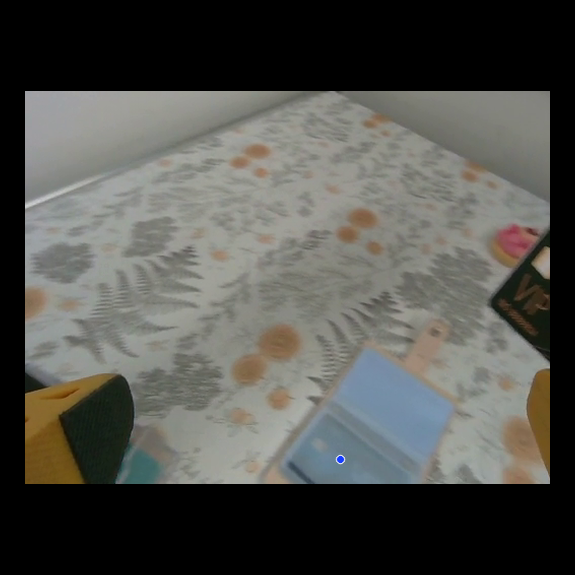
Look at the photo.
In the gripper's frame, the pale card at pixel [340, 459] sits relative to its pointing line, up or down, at 21.8 cm down.
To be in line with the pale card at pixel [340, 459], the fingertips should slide 1.2 cm to the right.
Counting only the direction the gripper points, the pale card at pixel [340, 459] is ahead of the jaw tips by 14.3 cm.
